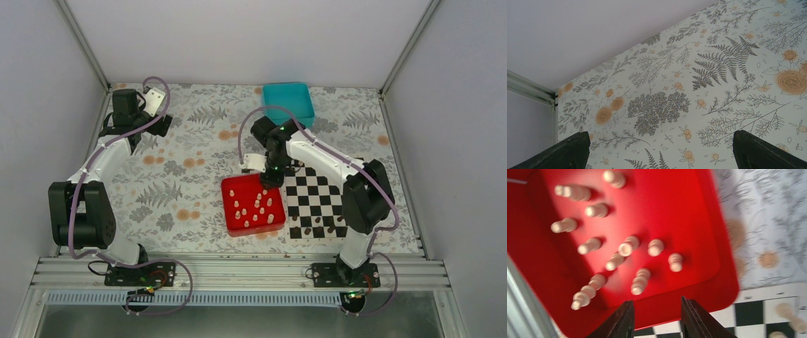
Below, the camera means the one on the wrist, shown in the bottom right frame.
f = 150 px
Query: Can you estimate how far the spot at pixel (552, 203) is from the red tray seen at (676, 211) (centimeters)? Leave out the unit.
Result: 14.1
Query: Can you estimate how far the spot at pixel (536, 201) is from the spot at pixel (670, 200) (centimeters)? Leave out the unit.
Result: 15.3
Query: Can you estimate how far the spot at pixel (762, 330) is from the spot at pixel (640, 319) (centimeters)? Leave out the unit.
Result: 16.6
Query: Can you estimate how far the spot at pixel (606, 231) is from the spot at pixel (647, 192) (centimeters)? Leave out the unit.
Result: 6.5
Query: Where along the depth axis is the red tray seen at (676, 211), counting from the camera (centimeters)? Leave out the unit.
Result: 16.3
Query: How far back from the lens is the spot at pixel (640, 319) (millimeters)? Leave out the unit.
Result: 161
